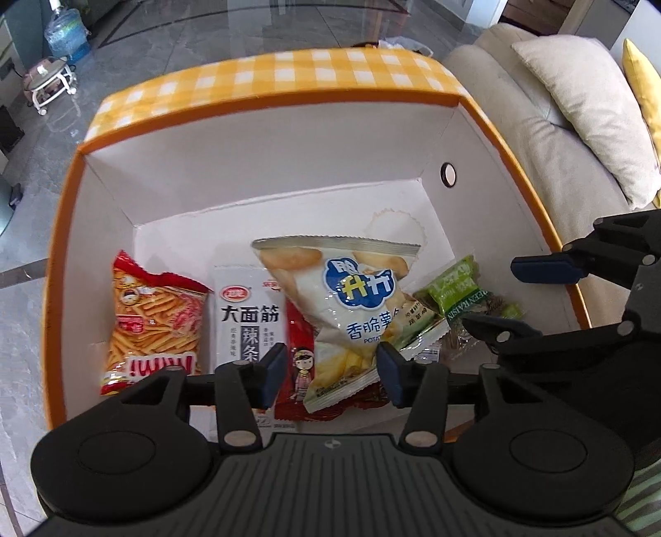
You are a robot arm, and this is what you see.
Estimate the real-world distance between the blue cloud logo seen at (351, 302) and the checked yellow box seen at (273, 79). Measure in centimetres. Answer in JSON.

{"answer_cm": 34.7}

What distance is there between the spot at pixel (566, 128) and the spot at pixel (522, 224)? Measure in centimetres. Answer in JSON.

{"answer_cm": 52.2}

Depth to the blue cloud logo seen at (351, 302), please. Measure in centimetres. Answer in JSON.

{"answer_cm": 16.5}

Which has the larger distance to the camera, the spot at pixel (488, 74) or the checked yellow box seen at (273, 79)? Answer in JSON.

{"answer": "spot at pixel (488, 74)"}

